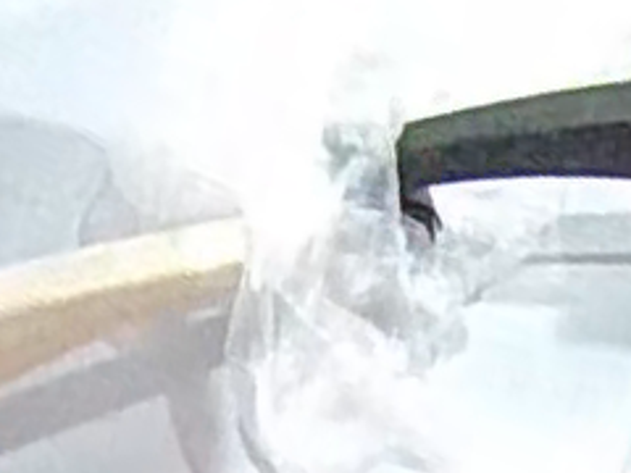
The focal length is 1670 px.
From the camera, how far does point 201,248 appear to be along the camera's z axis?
82.7 cm

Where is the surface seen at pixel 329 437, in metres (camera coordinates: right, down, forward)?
(0.007, 0.097, 0.804)

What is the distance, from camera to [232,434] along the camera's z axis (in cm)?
82.5

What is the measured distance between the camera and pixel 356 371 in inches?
31.39

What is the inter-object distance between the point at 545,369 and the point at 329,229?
134 mm

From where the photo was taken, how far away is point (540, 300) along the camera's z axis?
35.20 inches

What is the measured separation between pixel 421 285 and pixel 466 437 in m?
0.082

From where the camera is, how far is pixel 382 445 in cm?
80.6

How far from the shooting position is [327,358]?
0.799m

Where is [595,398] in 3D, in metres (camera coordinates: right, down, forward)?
(0.140, 0.081, 0.838)

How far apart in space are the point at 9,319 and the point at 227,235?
115mm

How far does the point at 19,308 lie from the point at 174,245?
0.083 m

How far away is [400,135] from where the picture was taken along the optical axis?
0.820 m

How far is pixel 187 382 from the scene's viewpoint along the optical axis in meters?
0.854

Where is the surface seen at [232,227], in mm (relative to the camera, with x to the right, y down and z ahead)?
(-41, -4, 817)

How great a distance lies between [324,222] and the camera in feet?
2.703

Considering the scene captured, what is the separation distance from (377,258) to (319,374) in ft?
0.205

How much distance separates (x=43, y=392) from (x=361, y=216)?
18.4 cm
